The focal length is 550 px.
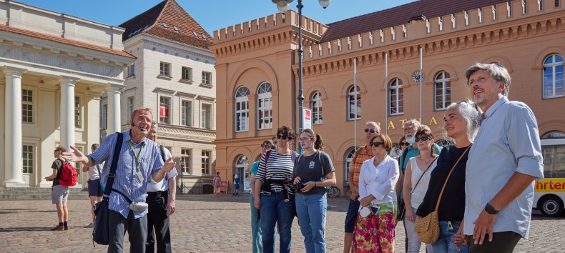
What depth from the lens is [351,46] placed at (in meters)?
34.4

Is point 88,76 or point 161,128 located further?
point 161,128

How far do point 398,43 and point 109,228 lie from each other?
93.6 feet

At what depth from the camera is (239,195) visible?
37.5 meters

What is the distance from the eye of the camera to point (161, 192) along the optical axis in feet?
22.2

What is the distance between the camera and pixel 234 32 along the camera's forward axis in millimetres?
39594

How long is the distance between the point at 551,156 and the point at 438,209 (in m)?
18.1

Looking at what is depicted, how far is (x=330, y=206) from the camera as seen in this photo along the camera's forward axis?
2253 cm

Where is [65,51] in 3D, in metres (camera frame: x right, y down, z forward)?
(-13.40, -4.66, 33.84)

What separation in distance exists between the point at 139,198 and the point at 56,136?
3347cm

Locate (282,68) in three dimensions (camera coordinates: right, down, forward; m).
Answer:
(0.02, -3.87, 36.88)

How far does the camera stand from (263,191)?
292 inches

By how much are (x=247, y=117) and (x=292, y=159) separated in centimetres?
3193

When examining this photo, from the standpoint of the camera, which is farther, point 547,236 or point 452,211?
point 547,236

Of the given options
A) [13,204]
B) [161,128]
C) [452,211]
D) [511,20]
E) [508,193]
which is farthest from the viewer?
[161,128]

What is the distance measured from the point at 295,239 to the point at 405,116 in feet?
72.4

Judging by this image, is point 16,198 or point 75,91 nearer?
point 16,198

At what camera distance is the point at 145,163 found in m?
5.64

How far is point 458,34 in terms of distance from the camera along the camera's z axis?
29844 millimetres

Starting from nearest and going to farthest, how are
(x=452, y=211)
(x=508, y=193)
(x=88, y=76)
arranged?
(x=508, y=193)
(x=452, y=211)
(x=88, y=76)

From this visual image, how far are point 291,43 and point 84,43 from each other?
43.8 ft

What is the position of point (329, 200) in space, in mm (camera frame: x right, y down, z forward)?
(2497, 3946, 29219)

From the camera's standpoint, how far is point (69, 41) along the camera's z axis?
34000mm
